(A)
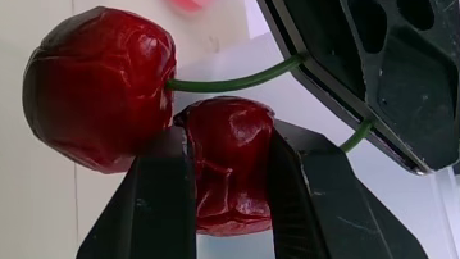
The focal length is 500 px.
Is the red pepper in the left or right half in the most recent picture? left
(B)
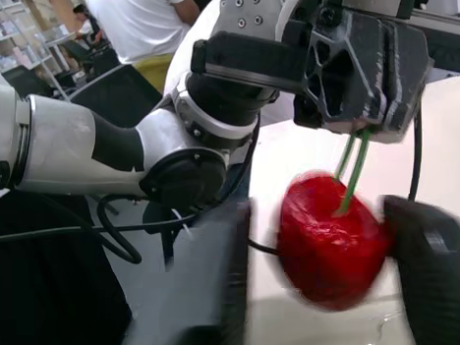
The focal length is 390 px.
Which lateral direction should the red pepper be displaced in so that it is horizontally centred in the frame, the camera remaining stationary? left
